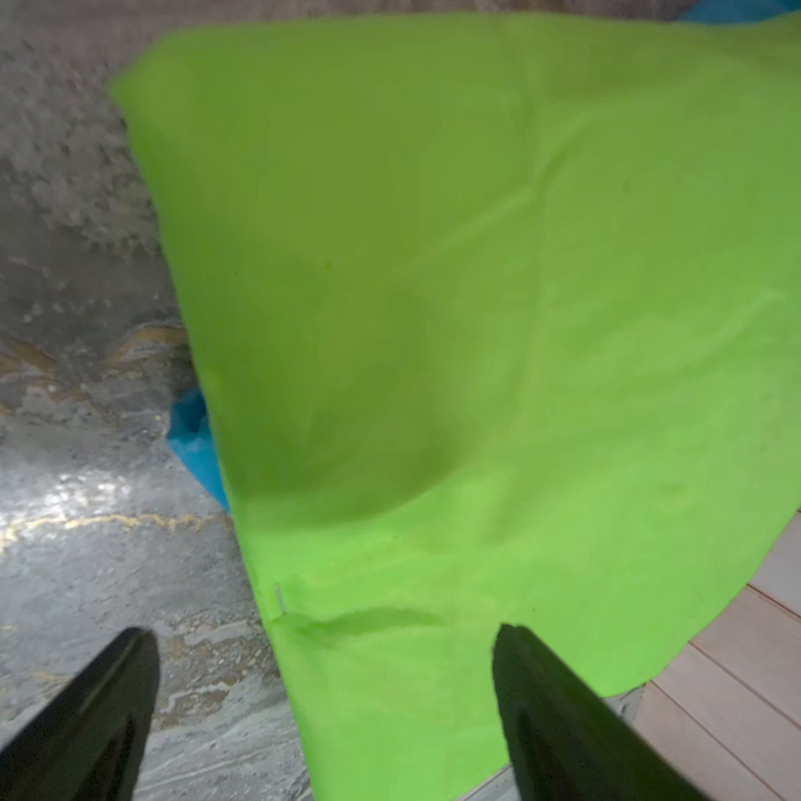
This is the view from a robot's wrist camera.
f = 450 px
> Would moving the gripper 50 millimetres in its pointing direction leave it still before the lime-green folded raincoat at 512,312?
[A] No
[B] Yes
A
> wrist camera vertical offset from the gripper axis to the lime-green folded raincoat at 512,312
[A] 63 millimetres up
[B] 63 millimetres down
A
